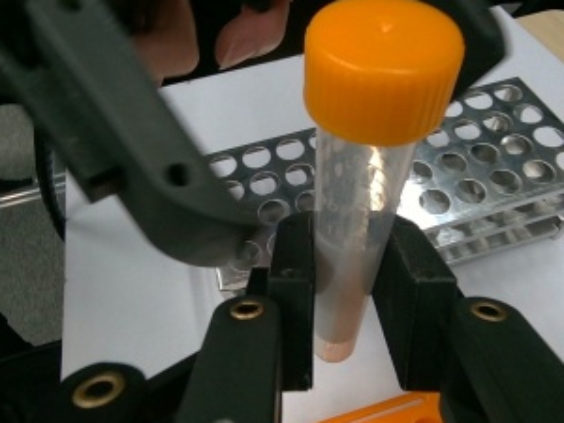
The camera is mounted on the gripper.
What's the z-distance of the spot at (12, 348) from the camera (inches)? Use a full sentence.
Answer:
The z-distance from the camera to the spot at (12, 348) is 20.8 inches.
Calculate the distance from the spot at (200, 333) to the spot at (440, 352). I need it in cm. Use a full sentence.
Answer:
As the crow flies, the spot at (200, 333) to the spot at (440, 352) is 23.8 centimeters.
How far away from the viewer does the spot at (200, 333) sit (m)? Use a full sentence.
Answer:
The z-distance from the camera to the spot at (200, 333) is 0.287 meters.
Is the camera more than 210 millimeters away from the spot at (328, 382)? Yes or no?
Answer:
Yes
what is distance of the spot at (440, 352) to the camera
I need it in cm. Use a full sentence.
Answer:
The depth of the spot at (440, 352) is 7.3 centimeters.
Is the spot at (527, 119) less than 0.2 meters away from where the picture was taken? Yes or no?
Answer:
No
